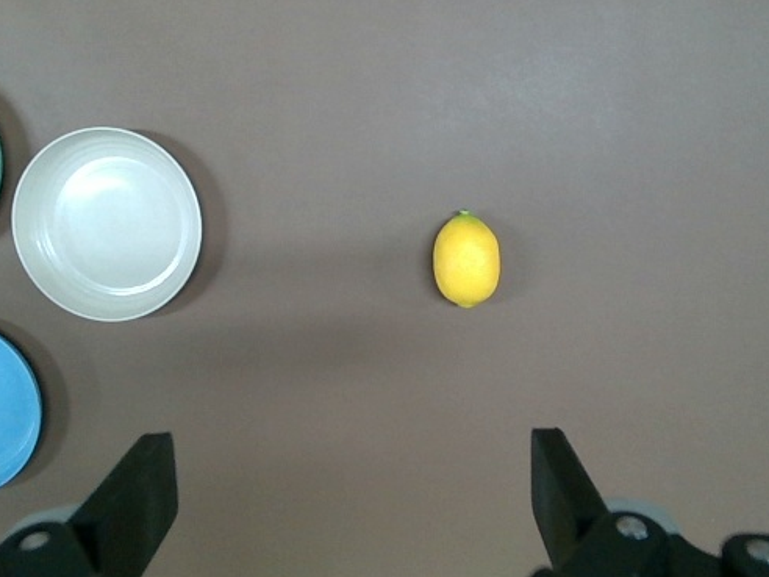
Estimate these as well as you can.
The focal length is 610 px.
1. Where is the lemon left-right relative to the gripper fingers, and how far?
79 mm right
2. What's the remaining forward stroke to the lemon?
392 mm
